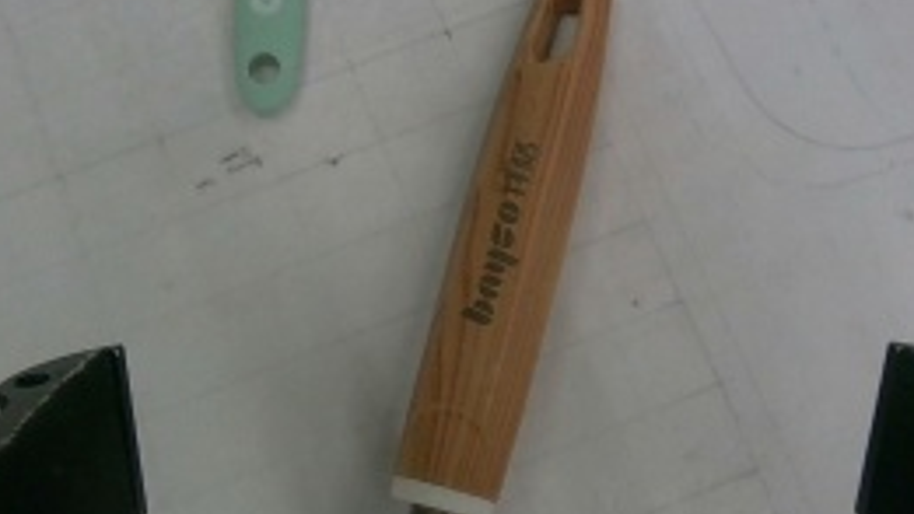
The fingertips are 5.1 centimeters off the table.
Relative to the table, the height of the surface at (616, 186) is 0.0 centimeters.
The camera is 16.3 centimeters above the table.
